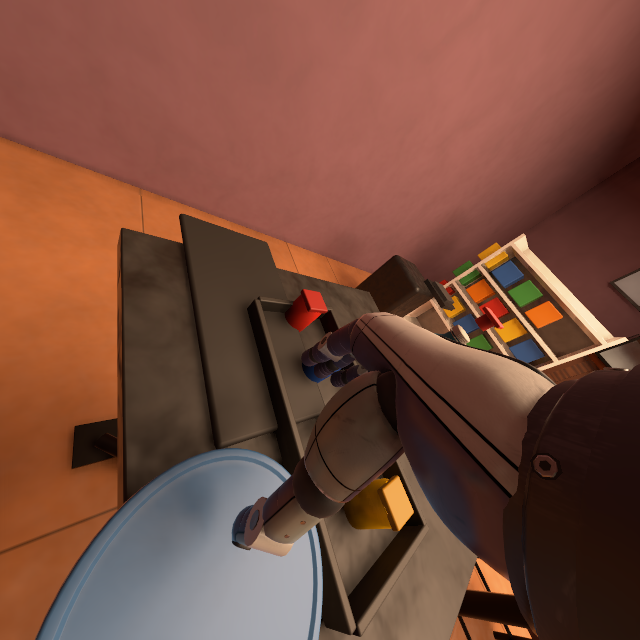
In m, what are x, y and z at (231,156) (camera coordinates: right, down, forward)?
(-0.540, -0.999, 1.453)

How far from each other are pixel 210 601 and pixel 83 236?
1.478 metres

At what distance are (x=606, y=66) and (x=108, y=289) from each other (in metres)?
3.658

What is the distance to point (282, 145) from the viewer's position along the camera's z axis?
4.918 ft

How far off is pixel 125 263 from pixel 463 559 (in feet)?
1.826

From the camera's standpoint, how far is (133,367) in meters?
0.199

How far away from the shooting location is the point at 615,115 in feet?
7.521

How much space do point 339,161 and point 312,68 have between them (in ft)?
1.781

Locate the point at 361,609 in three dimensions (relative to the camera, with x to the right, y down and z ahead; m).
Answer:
(0.033, 0.230, 0.189)

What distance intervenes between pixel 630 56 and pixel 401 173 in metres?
1.853

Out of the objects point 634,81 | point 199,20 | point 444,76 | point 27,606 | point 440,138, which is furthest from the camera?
point 634,81

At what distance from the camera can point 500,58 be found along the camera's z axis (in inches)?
59.24

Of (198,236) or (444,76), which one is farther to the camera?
(444,76)

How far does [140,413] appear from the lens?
186 mm

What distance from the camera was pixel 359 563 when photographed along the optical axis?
0.762ft

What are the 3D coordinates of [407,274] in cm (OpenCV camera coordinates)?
(70.3, -36.5, 191.0)

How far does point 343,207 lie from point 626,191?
4056 millimetres

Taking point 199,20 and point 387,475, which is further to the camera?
point 199,20

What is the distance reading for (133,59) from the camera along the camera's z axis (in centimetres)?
101.0

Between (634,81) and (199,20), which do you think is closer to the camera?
(199,20)

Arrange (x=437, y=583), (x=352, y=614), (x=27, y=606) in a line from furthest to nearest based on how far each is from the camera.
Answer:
(x=27, y=606) → (x=437, y=583) → (x=352, y=614)

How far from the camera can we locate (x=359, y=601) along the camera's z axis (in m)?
0.198

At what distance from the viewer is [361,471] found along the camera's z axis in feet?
0.255
